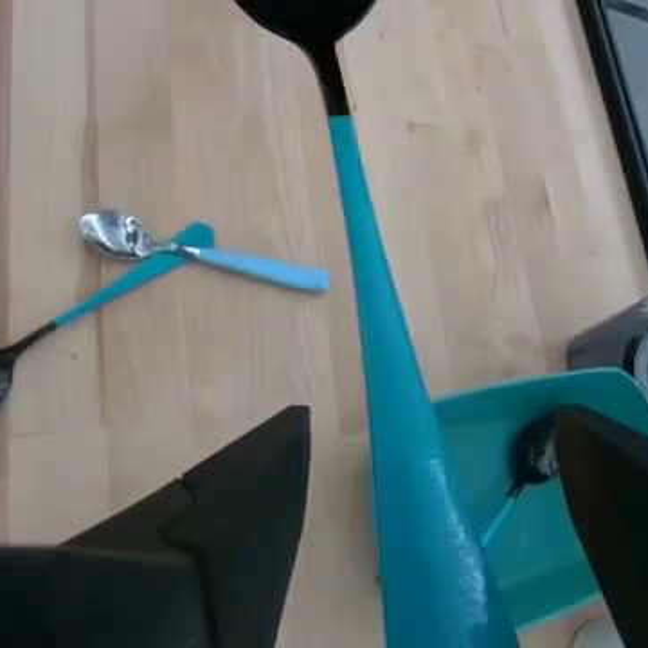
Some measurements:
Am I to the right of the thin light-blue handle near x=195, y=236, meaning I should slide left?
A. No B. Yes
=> B. Yes
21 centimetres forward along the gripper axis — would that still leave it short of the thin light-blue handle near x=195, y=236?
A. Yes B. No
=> A. Yes
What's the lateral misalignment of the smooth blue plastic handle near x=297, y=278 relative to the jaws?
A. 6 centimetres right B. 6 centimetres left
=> B. 6 centimetres left
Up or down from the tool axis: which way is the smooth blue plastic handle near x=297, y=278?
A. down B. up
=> A. down
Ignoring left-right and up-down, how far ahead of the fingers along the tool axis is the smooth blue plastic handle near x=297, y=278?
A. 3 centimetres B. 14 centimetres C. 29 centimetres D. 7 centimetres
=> C. 29 centimetres
